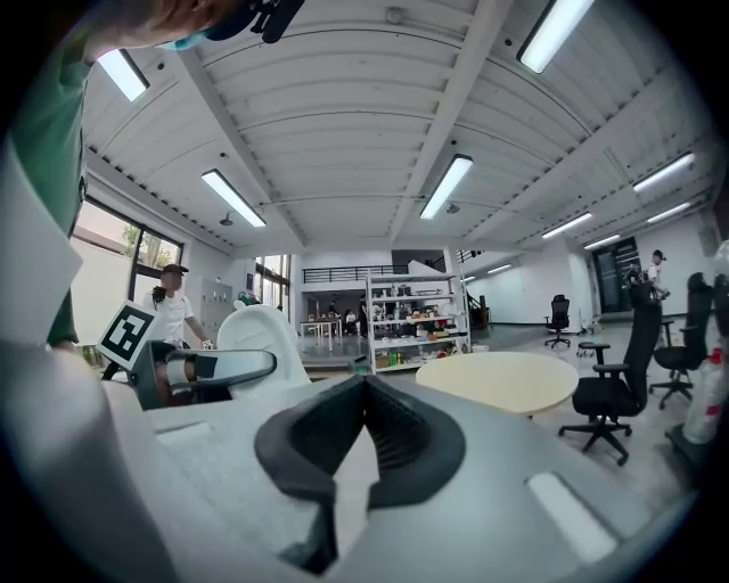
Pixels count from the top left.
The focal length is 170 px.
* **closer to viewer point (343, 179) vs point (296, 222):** point (343, 179)
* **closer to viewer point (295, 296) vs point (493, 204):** point (493, 204)
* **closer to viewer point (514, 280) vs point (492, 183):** point (492, 183)
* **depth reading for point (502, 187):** 7ft
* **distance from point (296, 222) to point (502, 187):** 12ft
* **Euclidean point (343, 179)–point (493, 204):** 9ft
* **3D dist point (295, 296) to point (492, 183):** 19ft
